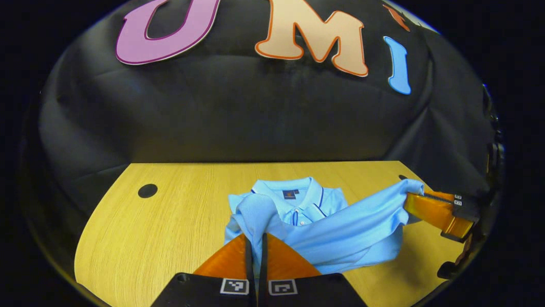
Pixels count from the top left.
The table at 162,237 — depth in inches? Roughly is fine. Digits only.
8

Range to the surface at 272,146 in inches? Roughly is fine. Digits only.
18

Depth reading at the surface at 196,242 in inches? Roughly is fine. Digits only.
8

